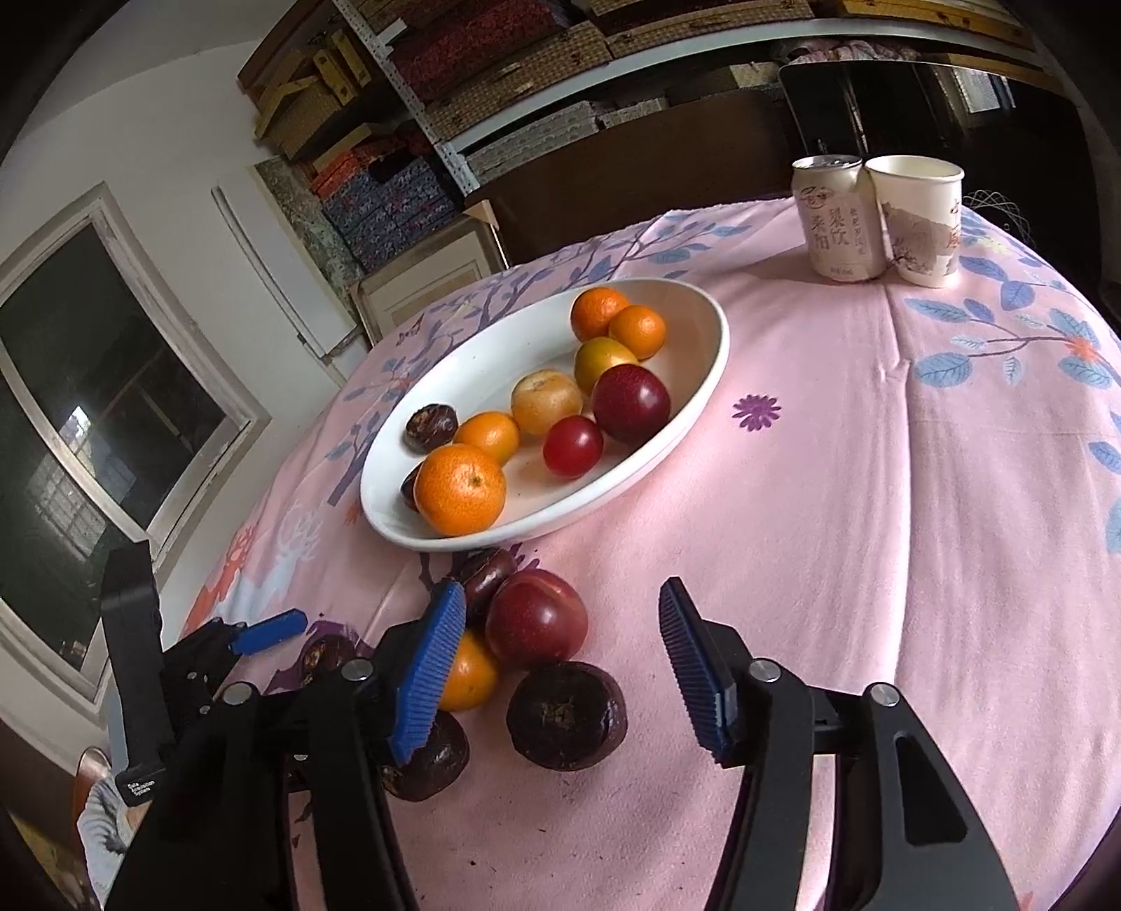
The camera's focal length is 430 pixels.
what is distance of the white oval plate to the camera approx. 0.177 m
what is distance of the drink can to the camera approx. 0.207 m
what is distance of the red plum to the camera approx. 0.145 m
Find the true width of the red plum. approx. 0.038 m
how far between the red plum located at (537,617) and the drink can located at (838,218) approx. 0.302 m
